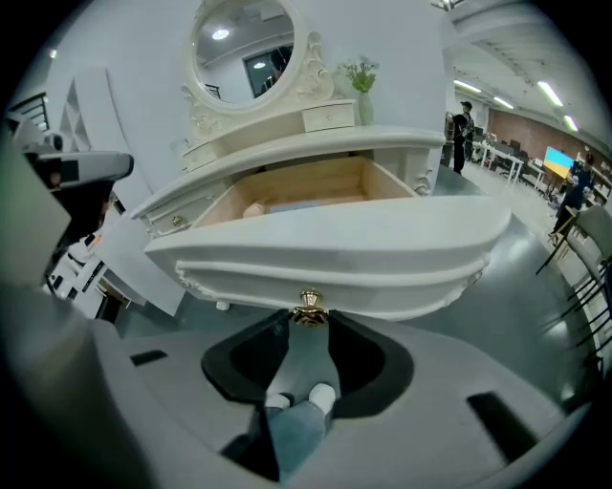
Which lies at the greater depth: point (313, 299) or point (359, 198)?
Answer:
point (359, 198)
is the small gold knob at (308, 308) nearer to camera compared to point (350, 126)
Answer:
Yes
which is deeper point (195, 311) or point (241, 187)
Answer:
point (195, 311)
